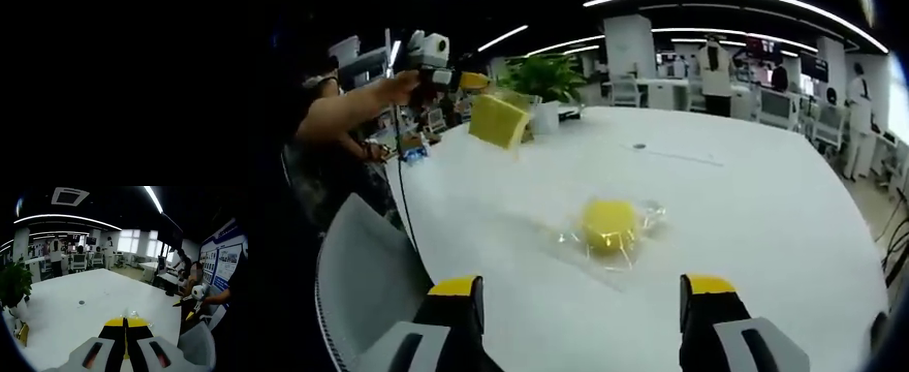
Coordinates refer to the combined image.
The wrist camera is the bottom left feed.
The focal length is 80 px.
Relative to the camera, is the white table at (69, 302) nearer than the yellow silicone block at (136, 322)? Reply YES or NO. NO
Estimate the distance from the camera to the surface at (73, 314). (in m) 0.350 m
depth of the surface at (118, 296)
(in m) 0.620 m
